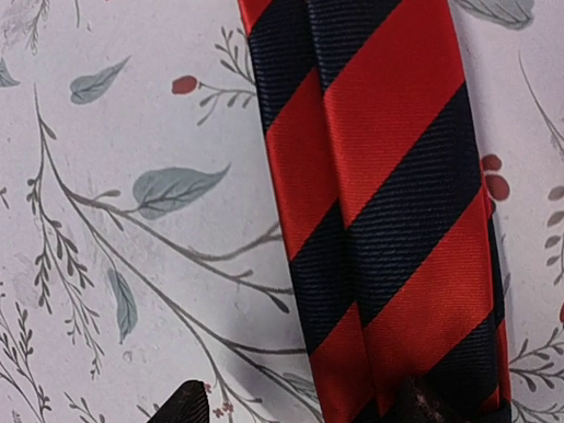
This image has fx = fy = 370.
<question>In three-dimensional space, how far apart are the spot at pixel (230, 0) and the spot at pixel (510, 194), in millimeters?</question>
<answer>Approx. 93 mm.</answer>
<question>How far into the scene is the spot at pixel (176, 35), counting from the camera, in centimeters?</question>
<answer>Approx. 9.8 cm.</answer>
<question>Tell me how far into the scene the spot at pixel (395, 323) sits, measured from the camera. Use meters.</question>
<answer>Approx. 0.086 m.</answer>
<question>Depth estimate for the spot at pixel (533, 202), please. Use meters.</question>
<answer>Approx. 0.083 m.</answer>
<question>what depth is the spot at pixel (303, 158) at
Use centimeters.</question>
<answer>Approx. 8.7 cm.</answer>
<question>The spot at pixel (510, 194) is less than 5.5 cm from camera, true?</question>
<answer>No.</answer>
